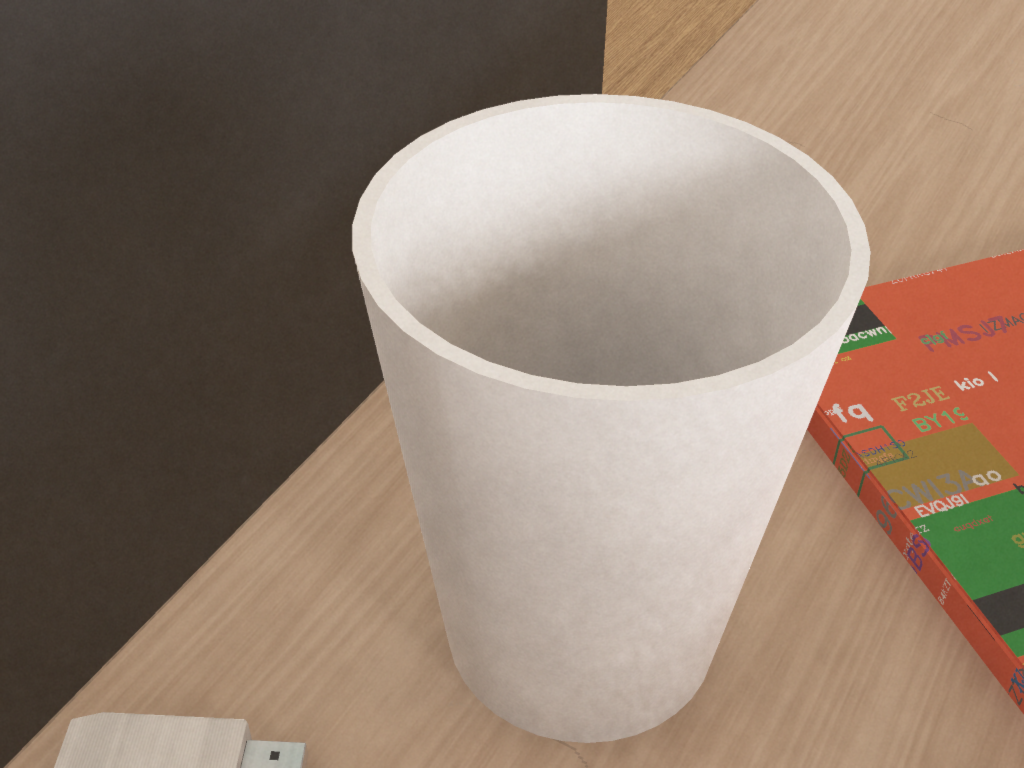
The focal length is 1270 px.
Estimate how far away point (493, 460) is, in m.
0.196
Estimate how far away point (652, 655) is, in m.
0.237
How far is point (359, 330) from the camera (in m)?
0.566
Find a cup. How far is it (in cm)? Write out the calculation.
Location: (614, 286)
Edges: (449, 641), (670, 101)
Span in the image = √((670 - 449)² + (641 - 101)²) = 583 px
Physical span ≈ 11.6 cm
Distance = focal length · physical span / span in the image = 1270 · 11.6 / 583 = 25.3 cm
